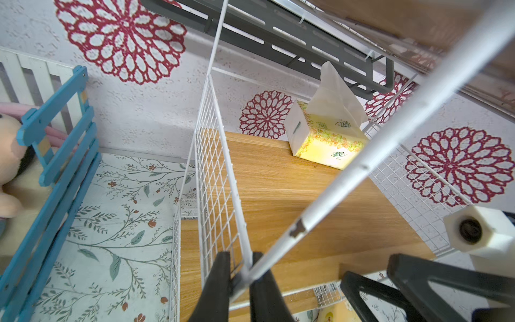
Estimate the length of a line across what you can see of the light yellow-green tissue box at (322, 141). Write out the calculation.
Actual size ≈ 6.2 cm
Opposite edges: (315, 161), (331, 117)
Apparent size = sqrt((331 - 315)^2 + (161 - 117)^2) = 47 px
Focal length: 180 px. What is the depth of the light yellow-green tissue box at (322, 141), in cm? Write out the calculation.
Depth = focal length * actual size / apparent size = 180 * 6.2 / 47 = 23.7 cm
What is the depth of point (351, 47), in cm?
38.0
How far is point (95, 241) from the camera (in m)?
0.320
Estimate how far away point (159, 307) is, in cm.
29.3
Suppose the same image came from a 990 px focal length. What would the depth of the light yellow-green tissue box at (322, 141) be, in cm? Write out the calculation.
Depth = focal length * actual size / apparent size = 990 * 6.2 / 47 = 130.6 cm
